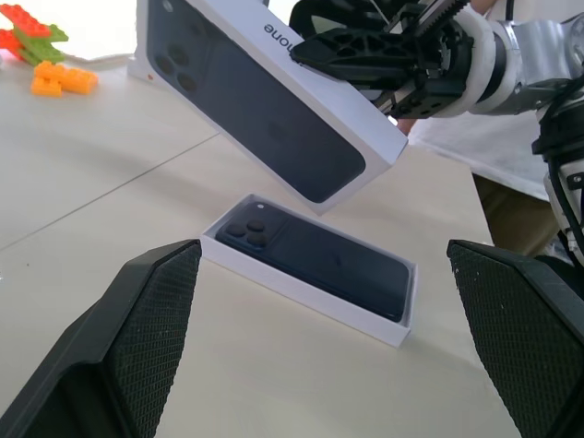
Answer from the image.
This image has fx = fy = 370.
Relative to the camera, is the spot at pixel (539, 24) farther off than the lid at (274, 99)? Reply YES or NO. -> YES.
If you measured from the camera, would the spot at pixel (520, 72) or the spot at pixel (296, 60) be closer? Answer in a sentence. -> Between the spot at pixel (520, 72) and the spot at pixel (296, 60), the one that comes first in depth is the spot at pixel (296, 60).
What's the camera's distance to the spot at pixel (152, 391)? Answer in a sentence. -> The distance from the camera to the spot at pixel (152, 391) is 7.0 centimeters.
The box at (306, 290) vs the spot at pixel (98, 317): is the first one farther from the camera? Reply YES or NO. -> YES.
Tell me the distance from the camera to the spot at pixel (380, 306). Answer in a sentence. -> Along the camera's viewing axis, the spot at pixel (380, 306) is 26.6 centimeters out.
